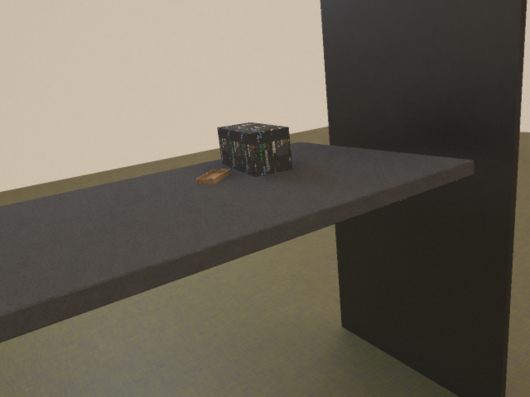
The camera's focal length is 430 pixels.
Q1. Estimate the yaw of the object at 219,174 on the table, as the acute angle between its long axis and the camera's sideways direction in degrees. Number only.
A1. 71

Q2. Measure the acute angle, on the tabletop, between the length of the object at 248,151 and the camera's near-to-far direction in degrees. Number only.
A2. 23

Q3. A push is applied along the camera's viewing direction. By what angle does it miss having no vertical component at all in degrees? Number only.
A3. 16

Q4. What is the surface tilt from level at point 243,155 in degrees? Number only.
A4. 90

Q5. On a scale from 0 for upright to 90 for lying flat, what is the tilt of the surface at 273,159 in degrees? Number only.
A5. 0

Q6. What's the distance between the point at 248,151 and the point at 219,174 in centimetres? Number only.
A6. 9.8

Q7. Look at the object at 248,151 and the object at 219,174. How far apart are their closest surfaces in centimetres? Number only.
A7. 2.5

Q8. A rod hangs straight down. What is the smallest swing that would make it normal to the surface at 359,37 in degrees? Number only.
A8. 90

